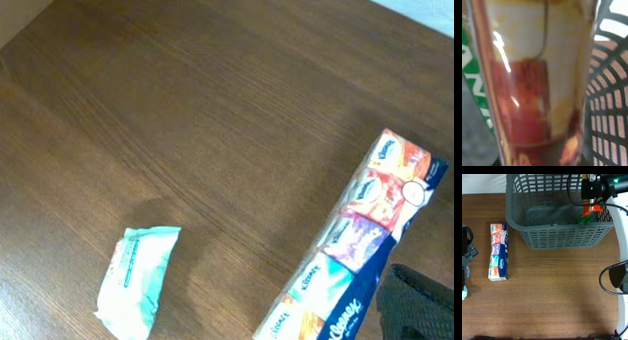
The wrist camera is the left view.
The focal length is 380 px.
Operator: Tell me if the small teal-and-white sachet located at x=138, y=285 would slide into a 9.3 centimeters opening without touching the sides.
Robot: yep
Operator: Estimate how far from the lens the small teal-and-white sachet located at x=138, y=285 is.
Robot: 38.7 centimeters
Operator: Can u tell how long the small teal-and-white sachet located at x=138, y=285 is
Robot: 11.4 centimeters
